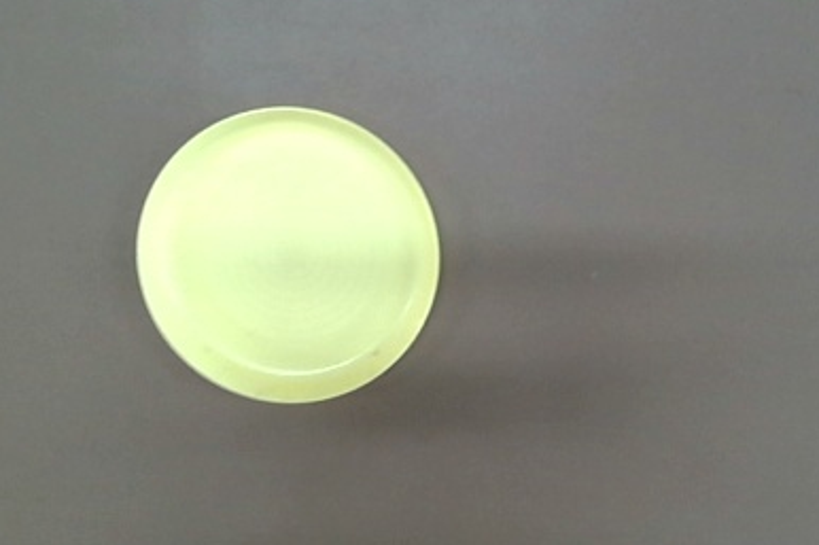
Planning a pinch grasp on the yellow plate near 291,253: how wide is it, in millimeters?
189 mm, roughly.
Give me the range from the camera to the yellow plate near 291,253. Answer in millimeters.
Depth: 521 mm.
